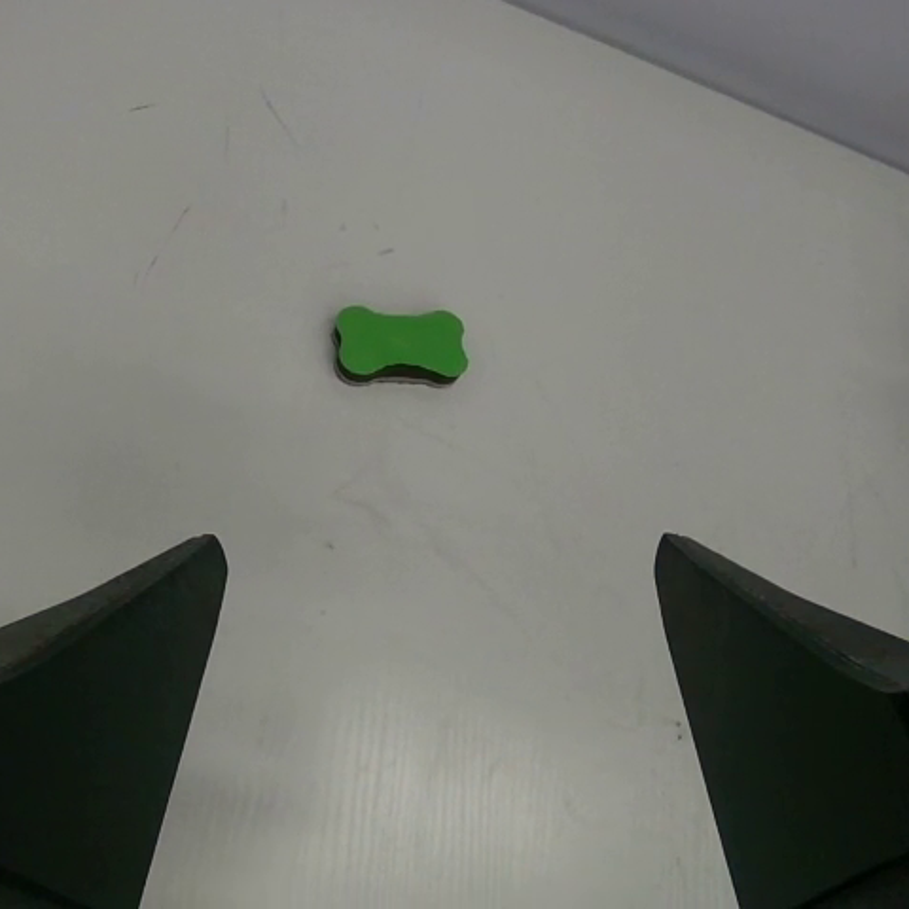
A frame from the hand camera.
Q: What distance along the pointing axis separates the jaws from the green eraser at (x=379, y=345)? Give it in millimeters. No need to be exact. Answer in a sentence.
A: It's 221 mm.
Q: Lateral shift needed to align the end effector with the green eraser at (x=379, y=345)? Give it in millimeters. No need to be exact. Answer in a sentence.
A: It's 34 mm to the left.
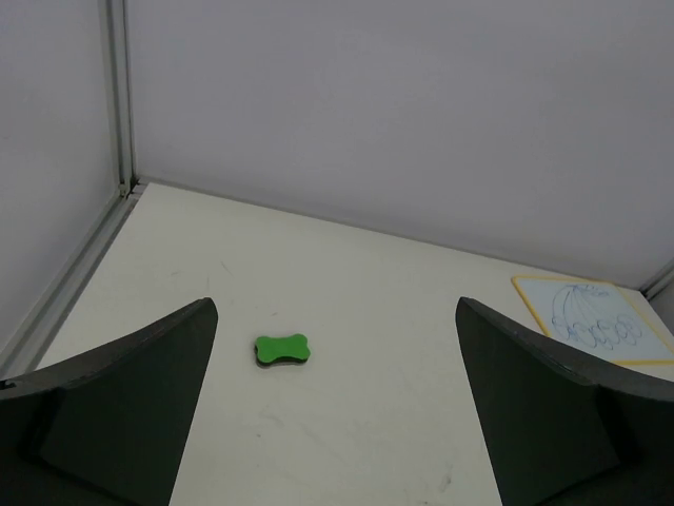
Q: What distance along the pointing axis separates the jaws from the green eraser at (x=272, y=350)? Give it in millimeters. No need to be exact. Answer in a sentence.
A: It's 172 mm.
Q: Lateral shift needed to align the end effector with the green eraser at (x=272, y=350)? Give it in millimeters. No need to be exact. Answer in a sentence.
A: It's 88 mm to the left.
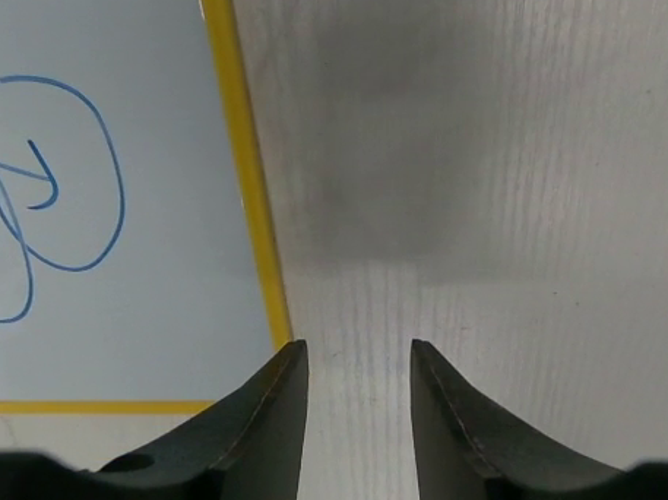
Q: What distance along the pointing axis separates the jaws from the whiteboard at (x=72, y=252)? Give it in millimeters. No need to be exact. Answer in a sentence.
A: It's 37 mm.
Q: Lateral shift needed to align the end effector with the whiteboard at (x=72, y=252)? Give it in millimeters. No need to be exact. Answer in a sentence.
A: It's 86 mm to the left.
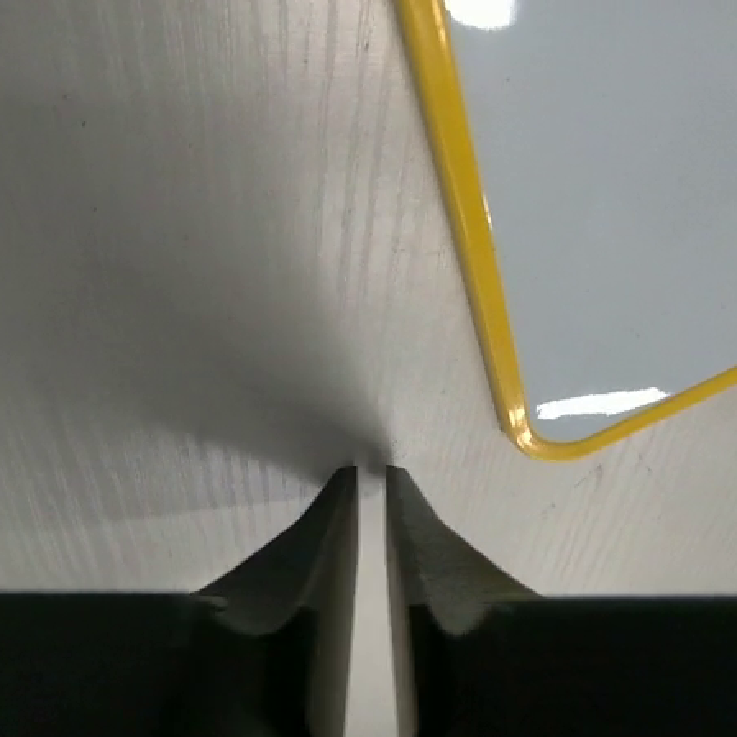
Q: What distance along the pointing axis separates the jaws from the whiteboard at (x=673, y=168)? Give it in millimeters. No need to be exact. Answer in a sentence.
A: It's 34 mm.
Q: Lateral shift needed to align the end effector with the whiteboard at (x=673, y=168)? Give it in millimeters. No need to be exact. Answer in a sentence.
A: It's 60 mm to the right.
